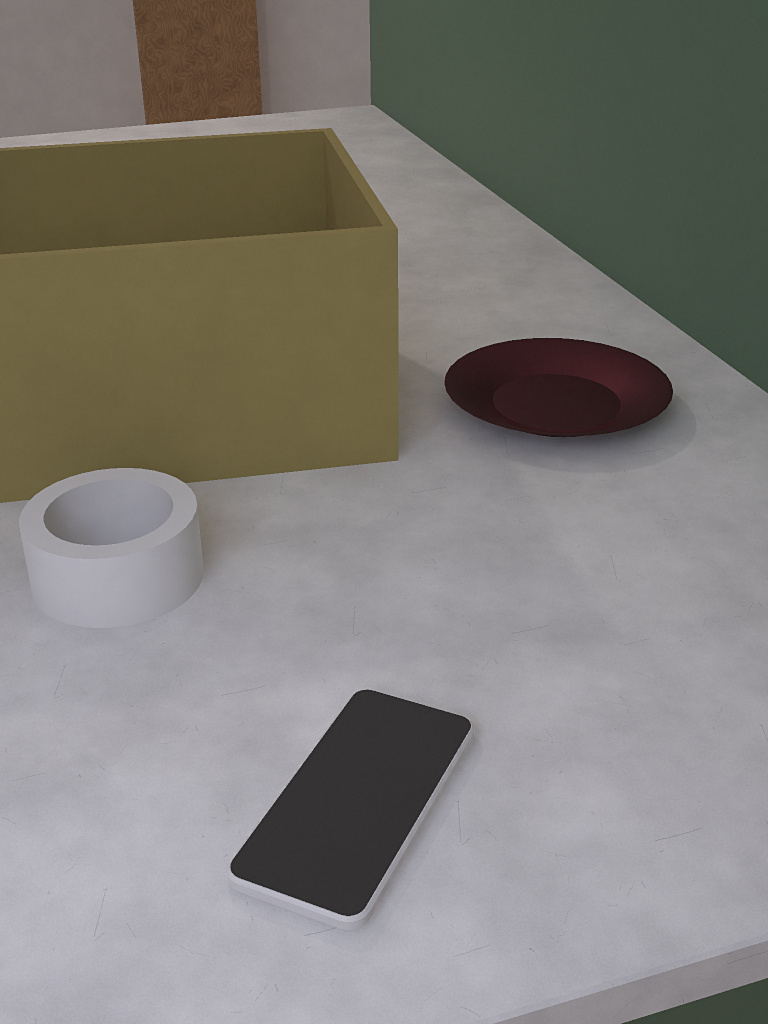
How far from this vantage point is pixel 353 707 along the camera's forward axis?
648 millimetres

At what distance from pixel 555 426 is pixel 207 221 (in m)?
0.342

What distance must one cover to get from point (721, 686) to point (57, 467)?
1.485 ft

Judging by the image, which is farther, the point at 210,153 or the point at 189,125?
the point at 189,125

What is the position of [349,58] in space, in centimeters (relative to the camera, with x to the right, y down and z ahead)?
(-8.2, -107.2, 294.8)

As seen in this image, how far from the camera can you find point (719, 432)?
0.923 meters

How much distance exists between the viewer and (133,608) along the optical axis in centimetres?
72.0

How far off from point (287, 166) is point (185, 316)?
272 mm

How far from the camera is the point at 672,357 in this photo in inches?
40.86

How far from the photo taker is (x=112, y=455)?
84.4cm

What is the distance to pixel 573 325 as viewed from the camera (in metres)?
1.097

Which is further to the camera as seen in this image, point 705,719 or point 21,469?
point 21,469

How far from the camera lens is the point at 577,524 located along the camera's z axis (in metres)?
0.815

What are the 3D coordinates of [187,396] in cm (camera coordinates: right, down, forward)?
(-13.1, -7.7, 83.3)

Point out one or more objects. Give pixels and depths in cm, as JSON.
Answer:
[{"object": "phone", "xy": [352, 809], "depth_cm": 58.6}, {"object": "plate", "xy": [558, 387], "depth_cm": 98.1}]

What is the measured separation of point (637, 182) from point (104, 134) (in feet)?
2.752

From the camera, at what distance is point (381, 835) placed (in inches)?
22.50

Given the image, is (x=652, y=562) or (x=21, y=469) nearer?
(x=652, y=562)
